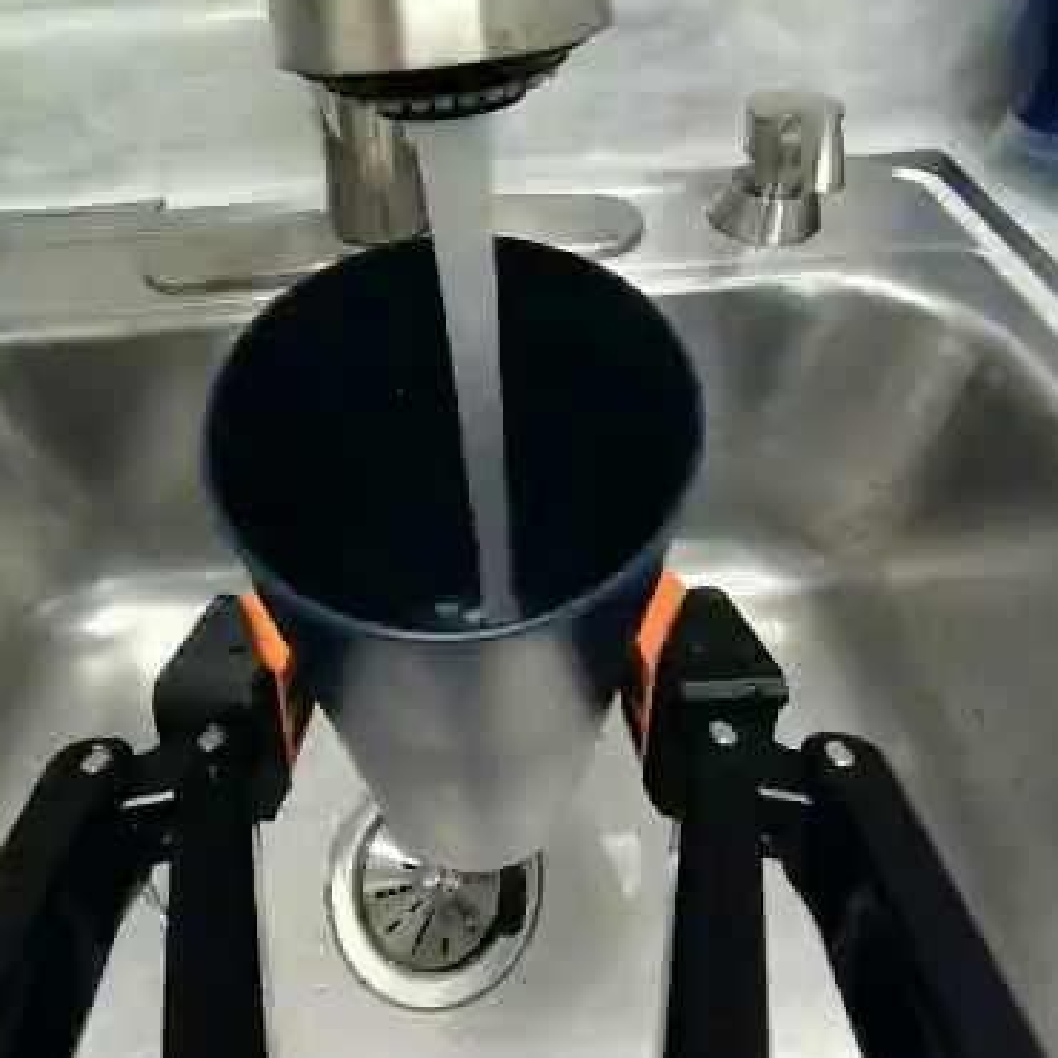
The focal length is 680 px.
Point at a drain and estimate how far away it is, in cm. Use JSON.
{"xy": [424, 933], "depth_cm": 35.2}
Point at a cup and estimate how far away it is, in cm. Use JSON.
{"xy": [356, 353], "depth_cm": 14.3}
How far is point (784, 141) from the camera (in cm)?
31.6
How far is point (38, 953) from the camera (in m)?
0.092
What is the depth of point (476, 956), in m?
0.343
